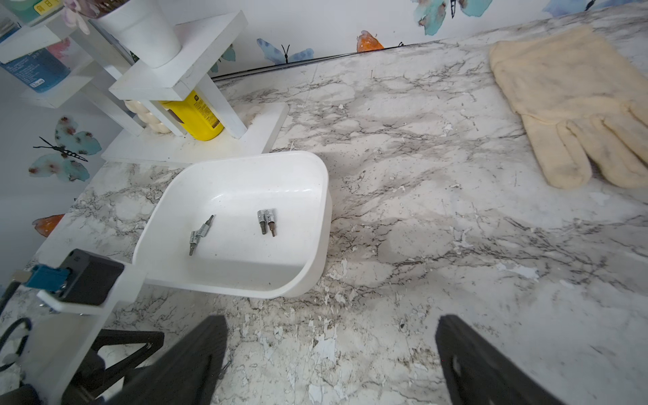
Does a leftward nudge carry the yellow bottle @ (192,113) away from the centre or toward the centre of the image?

away from the centre

Imagine arms parked at each side of the frame. Which arm, left or right, would need to stretch more to reach the yellow bottle @ (192,113)?

right

